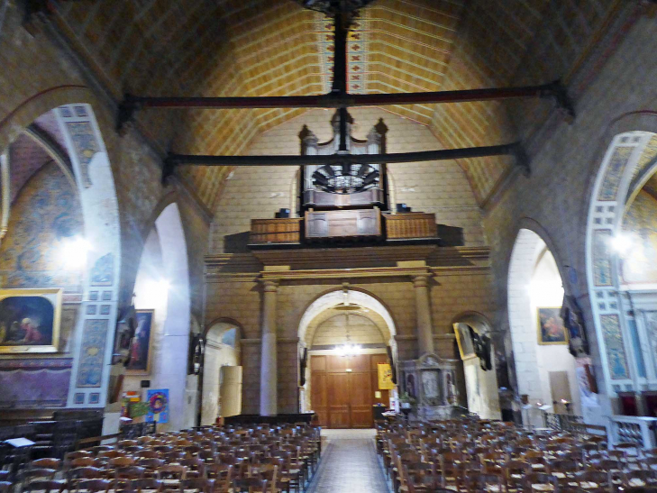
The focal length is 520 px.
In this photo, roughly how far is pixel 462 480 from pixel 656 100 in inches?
245

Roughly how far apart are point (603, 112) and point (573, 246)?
9.26ft

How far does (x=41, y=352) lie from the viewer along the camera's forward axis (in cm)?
1170

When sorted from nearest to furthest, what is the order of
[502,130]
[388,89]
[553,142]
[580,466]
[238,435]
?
[580,466] < [238,435] < [553,142] < [502,130] < [388,89]

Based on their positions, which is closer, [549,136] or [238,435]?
[238,435]

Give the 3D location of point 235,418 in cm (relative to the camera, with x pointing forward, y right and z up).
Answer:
(1493, -269, -498)

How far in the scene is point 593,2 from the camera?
343 inches

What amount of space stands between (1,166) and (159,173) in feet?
10.9

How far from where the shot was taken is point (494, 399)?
1621cm

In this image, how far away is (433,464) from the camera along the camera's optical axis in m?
5.77

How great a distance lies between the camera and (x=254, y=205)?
716 inches

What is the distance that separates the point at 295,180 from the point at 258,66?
429cm

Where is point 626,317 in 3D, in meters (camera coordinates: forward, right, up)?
(10.14, 5.86, -1.40)

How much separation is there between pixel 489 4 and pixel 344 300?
11.3 metres

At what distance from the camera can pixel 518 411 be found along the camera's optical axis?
14.6m

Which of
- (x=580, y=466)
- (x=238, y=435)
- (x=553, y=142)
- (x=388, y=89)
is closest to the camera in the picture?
(x=580, y=466)

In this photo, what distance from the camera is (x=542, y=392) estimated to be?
49.4ft

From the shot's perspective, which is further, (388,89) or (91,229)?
(388,89)

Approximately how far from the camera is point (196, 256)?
16652 millimetres

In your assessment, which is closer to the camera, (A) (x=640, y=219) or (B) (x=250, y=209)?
(A) (x=640, y=219)

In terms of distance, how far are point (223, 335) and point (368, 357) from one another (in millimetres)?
6796

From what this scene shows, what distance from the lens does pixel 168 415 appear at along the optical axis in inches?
585

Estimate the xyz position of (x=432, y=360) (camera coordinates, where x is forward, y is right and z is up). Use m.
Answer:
(15.36, 3.08, -3.41)
